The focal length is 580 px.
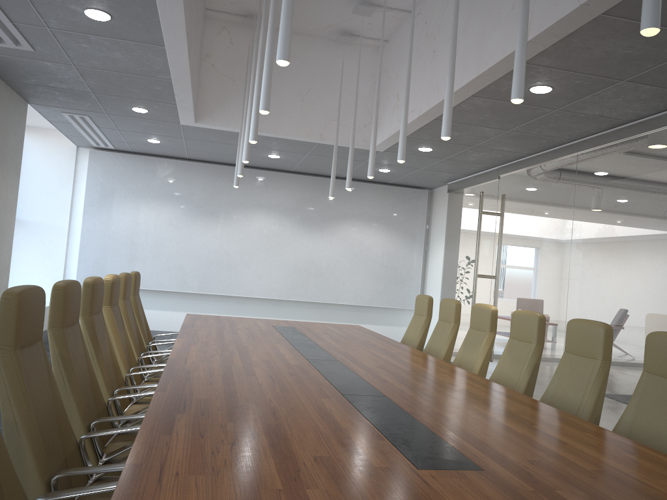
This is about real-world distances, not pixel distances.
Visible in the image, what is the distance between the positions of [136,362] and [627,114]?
5512 millimetres

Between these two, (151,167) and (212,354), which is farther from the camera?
(151,167)

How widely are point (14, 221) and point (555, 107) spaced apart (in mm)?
6848

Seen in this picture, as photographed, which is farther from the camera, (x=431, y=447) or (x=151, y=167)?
(x=151, y=167)

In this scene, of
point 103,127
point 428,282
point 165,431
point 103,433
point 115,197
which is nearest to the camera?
point 165,431

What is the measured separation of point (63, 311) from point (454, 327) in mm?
4170

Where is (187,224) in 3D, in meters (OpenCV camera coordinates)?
(-2.75, -0.47, 10.91)

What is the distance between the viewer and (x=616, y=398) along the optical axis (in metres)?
6.21

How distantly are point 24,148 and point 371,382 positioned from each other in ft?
30.6

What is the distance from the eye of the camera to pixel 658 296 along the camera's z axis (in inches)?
227

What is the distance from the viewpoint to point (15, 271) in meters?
10.4

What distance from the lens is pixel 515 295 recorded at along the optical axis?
27.6 feet

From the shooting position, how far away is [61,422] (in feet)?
9.09

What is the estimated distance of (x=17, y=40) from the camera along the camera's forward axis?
5.57 metres

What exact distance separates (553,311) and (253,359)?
470 cm

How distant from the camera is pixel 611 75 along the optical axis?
504cm

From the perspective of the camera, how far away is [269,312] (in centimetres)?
1141

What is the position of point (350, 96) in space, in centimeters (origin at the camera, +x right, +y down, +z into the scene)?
(26, -228, 853)

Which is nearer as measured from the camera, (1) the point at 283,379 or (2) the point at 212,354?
(1) the point at 283,379

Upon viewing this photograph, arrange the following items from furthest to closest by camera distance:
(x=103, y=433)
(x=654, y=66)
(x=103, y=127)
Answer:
(x=103, y=127)
(x=654, y=66)
(x=103, y=433)

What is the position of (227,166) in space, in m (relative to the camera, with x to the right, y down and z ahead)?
(-2.03, -1.61, 11.09)

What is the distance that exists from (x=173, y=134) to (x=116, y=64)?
308 centimetres

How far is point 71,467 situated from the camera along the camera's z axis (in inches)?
109
